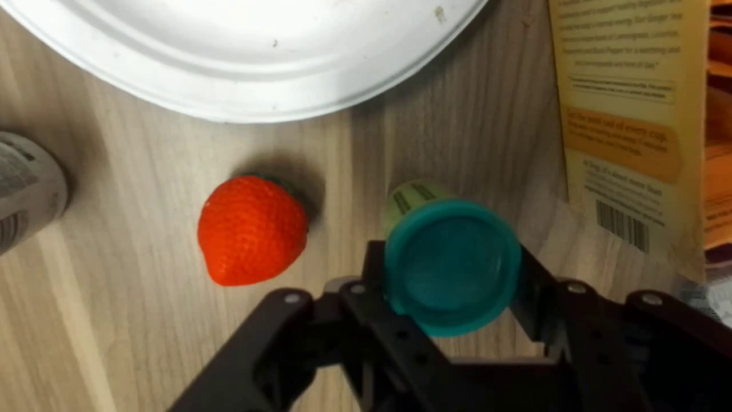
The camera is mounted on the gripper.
1. What's the minimum gripper opening that fits around the red strawberry (inches)? Just the number.
1.7
2. What's the minimum gripper opening that fits around the teal-lidded jar (inches)? Just the number.
1.9
3. What is the distance between the open yellow carton at (623, 114) and the teal-lidded jar at (458, 254), measured point to point (inches)? Just the number.
3.1
